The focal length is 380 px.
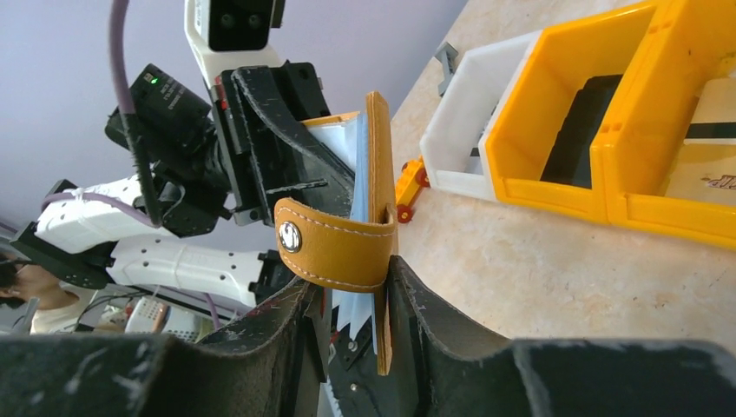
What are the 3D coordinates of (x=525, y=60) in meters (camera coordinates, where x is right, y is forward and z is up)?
(0.164, 0.389, 0.157)

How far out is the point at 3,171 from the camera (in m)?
0.63

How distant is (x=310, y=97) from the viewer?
0.24 metres

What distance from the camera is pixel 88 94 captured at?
632 mm

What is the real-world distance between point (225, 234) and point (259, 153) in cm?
62.3

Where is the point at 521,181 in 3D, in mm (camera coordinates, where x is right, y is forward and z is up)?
(149, 366, 29)

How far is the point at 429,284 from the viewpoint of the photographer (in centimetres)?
47.3

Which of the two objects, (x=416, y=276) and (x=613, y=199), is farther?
(x=613, y=199)

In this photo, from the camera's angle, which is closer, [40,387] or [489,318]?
[40,387]

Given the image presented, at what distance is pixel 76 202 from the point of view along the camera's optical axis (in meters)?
0.40

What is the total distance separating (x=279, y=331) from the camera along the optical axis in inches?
2.98

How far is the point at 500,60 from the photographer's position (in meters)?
0.46

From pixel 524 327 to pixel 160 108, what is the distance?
0.36 m

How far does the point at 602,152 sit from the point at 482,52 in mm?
247

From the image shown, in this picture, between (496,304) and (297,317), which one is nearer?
(297,317)

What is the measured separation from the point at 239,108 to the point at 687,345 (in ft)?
0.78

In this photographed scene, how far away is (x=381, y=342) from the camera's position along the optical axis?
130 mm

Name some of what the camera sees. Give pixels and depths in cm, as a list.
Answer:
- snap strap (334, 248): 10.7 cm
